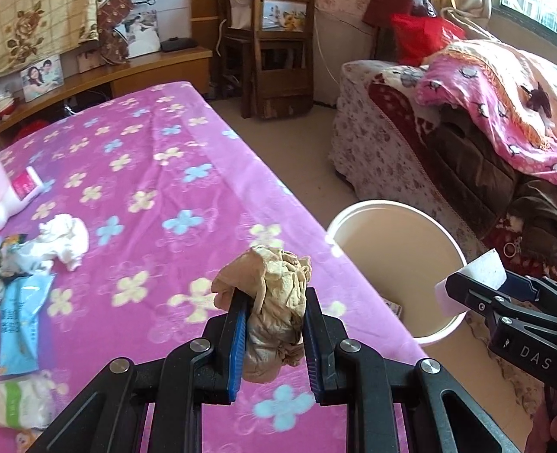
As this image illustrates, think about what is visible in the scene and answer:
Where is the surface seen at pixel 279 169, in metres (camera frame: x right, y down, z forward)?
(0.003, -0.241, 1.114)

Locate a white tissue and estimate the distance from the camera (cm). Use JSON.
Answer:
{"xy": [62, 234], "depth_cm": 22.8}

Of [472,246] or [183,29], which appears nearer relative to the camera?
[472,246]

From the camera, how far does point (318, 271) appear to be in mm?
254

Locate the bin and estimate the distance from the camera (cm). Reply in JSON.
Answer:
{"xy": [368, 208], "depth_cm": 45.4}

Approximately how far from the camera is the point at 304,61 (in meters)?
1.308

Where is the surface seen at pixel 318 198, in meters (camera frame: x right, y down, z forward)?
(0.154, -0.107, 1.005)

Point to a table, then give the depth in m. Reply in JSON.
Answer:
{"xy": [174, 131], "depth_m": 0.425}

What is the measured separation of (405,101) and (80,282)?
796mm

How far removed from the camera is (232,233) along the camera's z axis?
0.911ft

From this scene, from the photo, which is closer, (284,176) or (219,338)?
(219,338)

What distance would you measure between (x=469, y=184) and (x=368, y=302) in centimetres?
47.3

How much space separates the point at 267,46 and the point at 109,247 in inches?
52.53

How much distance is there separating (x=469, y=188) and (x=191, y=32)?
1667 millimetres

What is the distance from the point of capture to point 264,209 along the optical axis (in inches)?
12.06

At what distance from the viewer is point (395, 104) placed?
63.6cm

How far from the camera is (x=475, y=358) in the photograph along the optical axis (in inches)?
22.97

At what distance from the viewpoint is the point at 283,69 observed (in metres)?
1.242

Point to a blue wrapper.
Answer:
(21,318)

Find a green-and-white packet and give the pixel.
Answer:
[19, 400]

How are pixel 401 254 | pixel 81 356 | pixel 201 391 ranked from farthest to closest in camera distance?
1. pixel 401 254
2. pixel 81 356
3. pixel 201 391

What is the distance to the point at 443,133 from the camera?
51.4 centimetres

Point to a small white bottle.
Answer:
(18, 200)
